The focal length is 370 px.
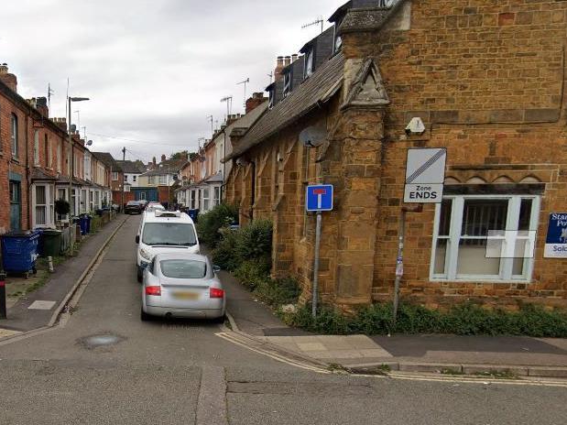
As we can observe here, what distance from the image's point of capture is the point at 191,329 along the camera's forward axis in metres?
7.41

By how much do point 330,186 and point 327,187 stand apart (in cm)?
6

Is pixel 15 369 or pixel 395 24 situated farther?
pixel 395 24

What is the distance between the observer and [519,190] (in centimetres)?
728

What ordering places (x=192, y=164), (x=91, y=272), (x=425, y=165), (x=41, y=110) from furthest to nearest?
(x=192, y=164), (x=41, y=110), (x=91, y=272), (x=425, y=165)

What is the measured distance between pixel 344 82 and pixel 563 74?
4153mm

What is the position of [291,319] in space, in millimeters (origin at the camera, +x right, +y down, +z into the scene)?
(178, 2203, 7701)

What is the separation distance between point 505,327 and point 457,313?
89 cm

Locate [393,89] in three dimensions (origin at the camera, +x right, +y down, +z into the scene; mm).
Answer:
(2158, -2411, 7267)

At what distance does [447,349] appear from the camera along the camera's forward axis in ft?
21.0

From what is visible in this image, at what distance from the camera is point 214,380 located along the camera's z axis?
5202 mm

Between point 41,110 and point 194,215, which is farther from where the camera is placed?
point 194,215

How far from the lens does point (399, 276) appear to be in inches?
275

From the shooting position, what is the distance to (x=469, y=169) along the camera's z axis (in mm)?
7286

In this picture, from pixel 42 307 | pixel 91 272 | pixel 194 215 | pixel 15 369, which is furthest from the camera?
pixel 194 215

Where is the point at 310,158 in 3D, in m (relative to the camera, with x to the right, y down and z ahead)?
(0.69, -1.40, 9.61)

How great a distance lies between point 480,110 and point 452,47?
4.35 feet

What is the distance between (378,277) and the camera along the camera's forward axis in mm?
7563

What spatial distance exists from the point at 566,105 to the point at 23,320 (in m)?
11.4

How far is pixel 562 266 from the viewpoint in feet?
24.5

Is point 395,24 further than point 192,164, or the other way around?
point 192,164

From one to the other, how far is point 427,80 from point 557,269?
466 centimetres

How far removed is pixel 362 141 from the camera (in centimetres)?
708
